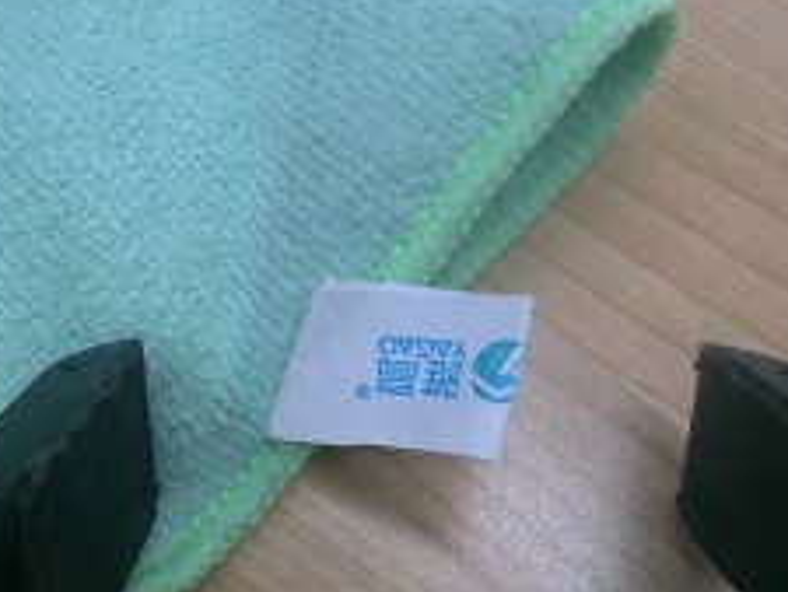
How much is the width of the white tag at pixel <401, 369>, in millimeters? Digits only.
27
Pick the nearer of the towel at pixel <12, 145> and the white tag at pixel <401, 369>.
white tag
